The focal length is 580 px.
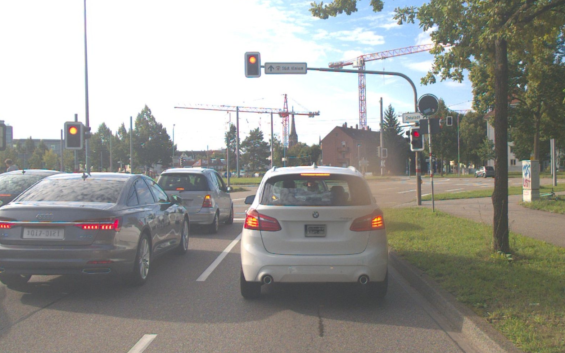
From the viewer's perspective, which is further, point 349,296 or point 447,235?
point 447,235

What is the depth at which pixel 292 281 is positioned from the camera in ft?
21.1

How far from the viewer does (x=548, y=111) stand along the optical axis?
33.1 meters

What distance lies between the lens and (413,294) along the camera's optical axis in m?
7.27

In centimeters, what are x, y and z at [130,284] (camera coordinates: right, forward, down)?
(-200, 777, 136)

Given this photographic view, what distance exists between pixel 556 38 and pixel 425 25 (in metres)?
3.94

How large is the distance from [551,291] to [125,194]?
5.35 meters

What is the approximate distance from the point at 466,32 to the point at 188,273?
6.05 m

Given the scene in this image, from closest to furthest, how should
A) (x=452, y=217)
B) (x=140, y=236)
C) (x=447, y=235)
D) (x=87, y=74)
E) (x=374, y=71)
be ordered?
(x=140, y=236), (x=447, y=235), (x=452, y=217), (x=374, y=71), (x=87, y=74)

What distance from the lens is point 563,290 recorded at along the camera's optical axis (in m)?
6.32

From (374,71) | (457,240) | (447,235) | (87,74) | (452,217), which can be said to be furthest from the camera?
(87,74)

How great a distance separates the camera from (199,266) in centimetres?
956

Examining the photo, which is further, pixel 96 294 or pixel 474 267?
pixel 474 267

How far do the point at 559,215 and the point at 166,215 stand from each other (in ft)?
37.5

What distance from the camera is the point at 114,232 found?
7.14 m

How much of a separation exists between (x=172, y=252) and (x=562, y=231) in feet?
26.2

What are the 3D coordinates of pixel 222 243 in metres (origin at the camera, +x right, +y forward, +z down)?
(-1.28, 12.43, 1.36)

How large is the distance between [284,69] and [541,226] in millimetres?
13596

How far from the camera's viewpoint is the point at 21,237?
6.98 metres

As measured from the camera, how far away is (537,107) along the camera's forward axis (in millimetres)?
30076

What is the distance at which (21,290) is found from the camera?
710 cm

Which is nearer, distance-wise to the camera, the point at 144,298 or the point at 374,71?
the point at 144,298

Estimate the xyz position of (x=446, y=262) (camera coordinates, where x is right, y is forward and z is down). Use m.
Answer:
(2.42, 8.47, 1.20)
